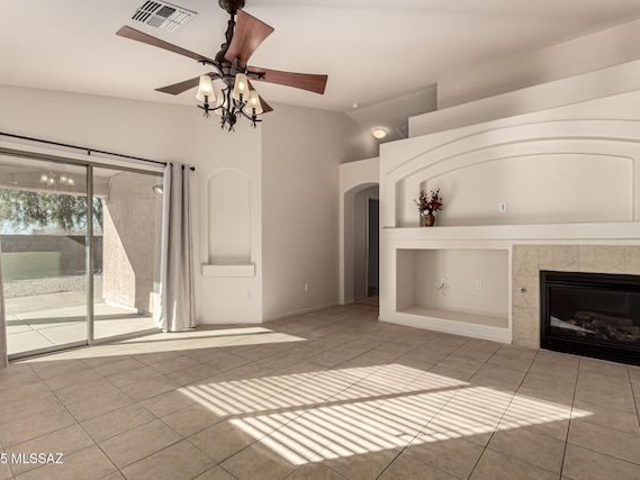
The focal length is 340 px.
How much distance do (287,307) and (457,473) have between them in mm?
4069

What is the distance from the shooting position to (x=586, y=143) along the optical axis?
3.76 m

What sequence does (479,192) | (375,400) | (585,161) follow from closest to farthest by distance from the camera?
1. (375,400)
2. (585,161)
3. (479,192)

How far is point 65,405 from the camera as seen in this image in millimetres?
2806

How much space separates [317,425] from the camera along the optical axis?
96.4 inches

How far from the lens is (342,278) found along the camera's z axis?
670 cm

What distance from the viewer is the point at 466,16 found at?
3.38 meters

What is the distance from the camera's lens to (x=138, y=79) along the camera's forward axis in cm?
403

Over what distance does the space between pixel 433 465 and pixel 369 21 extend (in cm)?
373

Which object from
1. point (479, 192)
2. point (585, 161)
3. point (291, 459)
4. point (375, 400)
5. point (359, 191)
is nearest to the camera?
point (291, 459)

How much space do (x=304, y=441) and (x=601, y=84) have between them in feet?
15.7

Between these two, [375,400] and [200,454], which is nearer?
[200,454]

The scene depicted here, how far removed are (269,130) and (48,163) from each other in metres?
2.88

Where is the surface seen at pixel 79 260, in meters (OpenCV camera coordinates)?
(-3.00, 0.25, 4.34)

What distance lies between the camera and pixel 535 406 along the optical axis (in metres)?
2.64

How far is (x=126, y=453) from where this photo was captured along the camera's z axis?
2155 millimetres

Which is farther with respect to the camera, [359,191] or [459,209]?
[359,191]

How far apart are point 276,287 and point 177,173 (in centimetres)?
226

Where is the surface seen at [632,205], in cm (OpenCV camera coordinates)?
(329, -37, 355)

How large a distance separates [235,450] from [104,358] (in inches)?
101

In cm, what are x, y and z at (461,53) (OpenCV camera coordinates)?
(176, -231, 422)

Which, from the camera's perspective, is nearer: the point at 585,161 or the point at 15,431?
the point at 15,431

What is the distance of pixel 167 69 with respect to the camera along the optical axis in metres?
3.87
